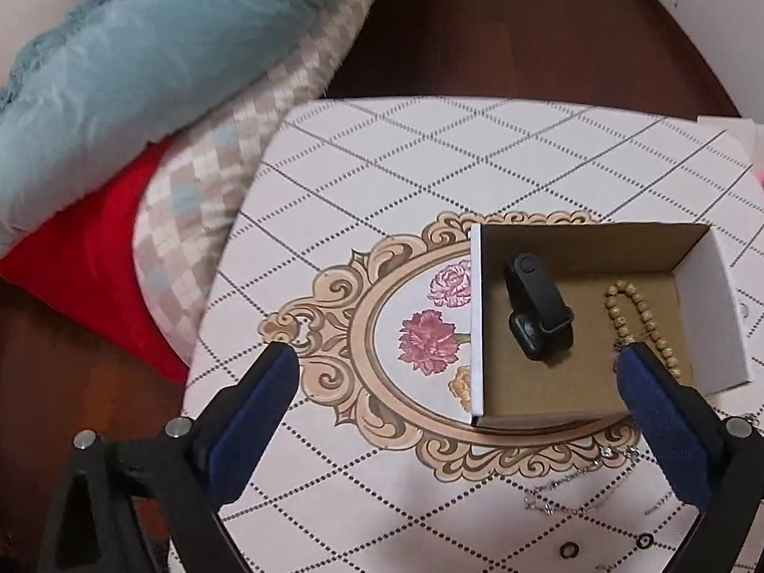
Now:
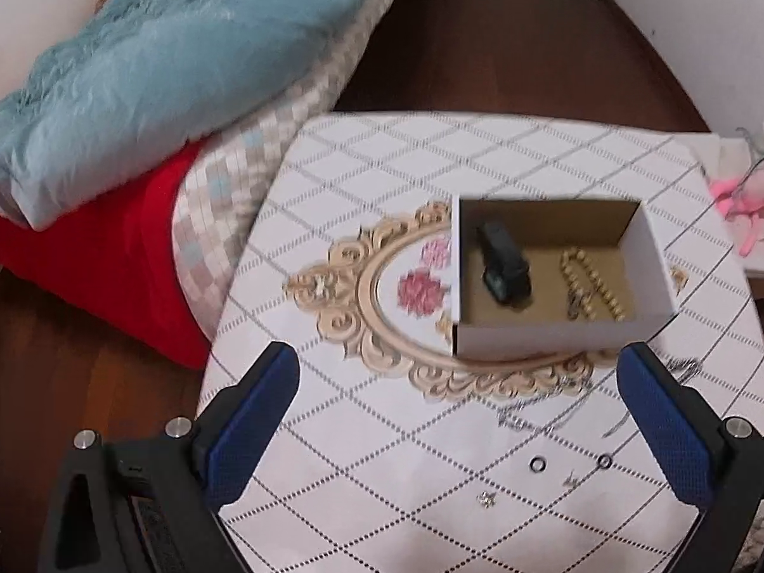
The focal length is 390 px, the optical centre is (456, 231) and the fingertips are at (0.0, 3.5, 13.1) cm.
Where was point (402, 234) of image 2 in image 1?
[405, 260]
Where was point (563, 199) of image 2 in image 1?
[614, 223]
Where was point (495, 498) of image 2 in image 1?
out of view
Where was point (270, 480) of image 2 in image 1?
[259, 557]
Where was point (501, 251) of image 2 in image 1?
[537, 297]
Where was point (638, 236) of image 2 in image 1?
[704, 270]
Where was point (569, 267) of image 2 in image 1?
[616, 307]
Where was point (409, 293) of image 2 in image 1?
[415, 341]
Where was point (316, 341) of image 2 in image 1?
[301, 403]
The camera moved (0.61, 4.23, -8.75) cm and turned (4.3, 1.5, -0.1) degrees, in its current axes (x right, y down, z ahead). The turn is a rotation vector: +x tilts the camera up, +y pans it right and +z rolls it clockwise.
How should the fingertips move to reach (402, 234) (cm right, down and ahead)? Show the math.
Match in image 1: (405, 260)
Lens distortion: small
Without the rotation = (405, 260) rotated by (-4.3, -1.5, 0.1) degrees = (394, 290)
Parallax in y = 290 - 234 = 56 px
Pixels from centre = 290 - 231 = 59 px
Depth = (focal length × move down - pixels from centre × move ahead) / parallax = (390 × 4.23 - 59 × (-8.75)) / 56 = (1649.7 - (-516.25)) / 56 = 2165.95 / 56 = 38.7 cm
Right of the camera = (x - centre x) × depth / focal length = (402 - 456) × 38.7 / 390 = -5.4 cm
Down from the camera = (y - centre y) × depth / focal length = (234 - 231) × 38.7 / 390 = 0.3 cm
From the fingertips = (right, down, depth) - fingertips = (-5.4, 0.3, 38.7) - (0.0, 3.5, 13.1) = (-5.4, -3.2, 25.6) cm
If I closed now, would that point be between the fingertips? no
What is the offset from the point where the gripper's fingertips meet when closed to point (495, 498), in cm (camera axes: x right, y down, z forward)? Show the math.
Match in image 1: out of view, so can't triangulate
Depth by eye ≈ 24.1 cm
Right of the camera ≈ 3.0 cm
Down from the camera ≈ 20.0 cm
From the fingertips = (right, down, depth) - fingertips = (3.0, 20.0, 24.1) - (0.0, 3.5, 13.1) = (3.0, 16.5, 11.0) cm
If I closed now, would that point be between the fingertips? no
